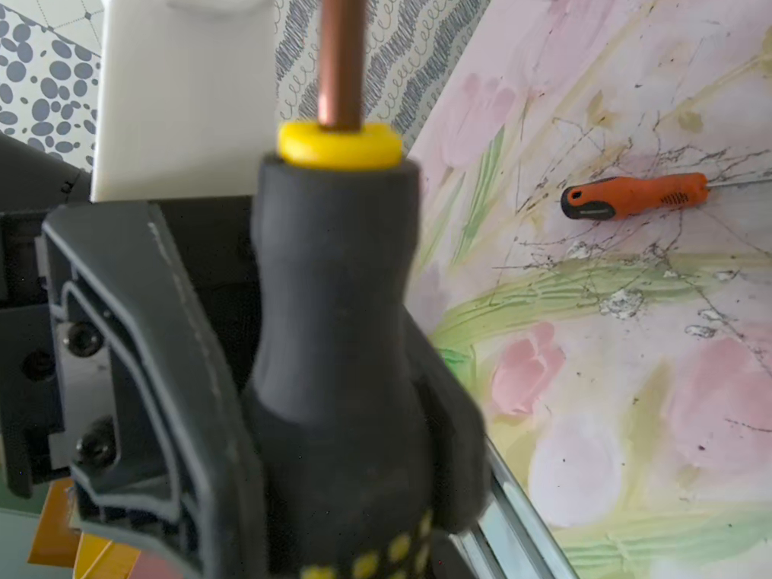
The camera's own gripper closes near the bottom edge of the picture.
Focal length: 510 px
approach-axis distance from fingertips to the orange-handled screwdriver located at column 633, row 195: 23.9 centimetres
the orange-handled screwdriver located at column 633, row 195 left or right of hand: Right
